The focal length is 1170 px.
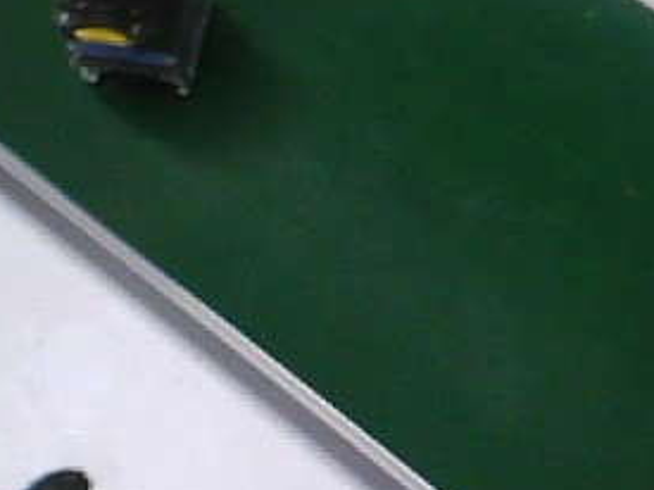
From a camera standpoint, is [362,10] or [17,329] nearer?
[362,10]

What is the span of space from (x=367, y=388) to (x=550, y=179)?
7.5 cm

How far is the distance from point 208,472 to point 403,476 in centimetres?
8.8

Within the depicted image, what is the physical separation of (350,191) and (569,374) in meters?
0.07

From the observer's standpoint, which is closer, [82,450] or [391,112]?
[391,112]

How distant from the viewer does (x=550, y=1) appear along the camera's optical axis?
1.073 ft

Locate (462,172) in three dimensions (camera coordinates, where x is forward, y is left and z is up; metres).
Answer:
(0.310, -0.036, 0.019)

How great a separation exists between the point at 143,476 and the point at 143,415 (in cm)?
1.9

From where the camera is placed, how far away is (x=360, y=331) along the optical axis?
29.5cm

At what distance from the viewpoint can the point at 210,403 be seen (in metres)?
0.36

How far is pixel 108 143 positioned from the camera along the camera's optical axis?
12.52 inches

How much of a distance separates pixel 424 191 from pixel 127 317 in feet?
0.38

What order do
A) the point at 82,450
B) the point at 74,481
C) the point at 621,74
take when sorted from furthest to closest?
the point at 82,450 > the point at 621,74 > the point at 74,481

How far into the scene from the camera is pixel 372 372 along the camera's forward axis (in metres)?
0.29

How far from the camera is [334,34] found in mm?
328

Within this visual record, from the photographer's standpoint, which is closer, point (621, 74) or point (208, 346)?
point (621, 74)

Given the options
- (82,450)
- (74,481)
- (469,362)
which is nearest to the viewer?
(74,481)

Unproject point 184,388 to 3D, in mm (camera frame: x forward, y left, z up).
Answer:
(364, 43, -44)

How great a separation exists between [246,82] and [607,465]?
140 millimetres

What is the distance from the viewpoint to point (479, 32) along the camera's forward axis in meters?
0.33

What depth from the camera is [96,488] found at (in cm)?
35.4

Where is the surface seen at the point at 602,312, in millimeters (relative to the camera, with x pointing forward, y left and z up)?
(293, -70, -17)

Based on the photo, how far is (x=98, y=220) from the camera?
31.0 cm
